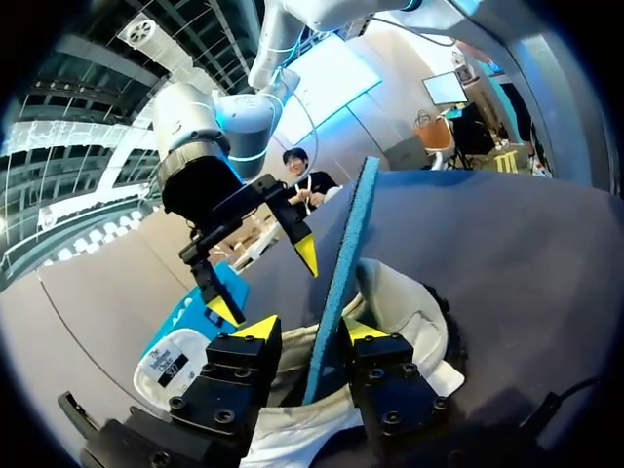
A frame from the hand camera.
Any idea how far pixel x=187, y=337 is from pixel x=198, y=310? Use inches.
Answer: roughly 13.2 in
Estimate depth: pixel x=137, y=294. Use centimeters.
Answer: roughly 146.5 cm
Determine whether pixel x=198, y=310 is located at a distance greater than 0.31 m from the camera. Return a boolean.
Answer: true
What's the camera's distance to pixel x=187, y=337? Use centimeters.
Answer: roughly 13.0 cm
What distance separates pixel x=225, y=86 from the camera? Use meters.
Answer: roughly 4.638 m
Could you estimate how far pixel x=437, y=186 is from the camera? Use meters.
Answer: roughly 0.356 m
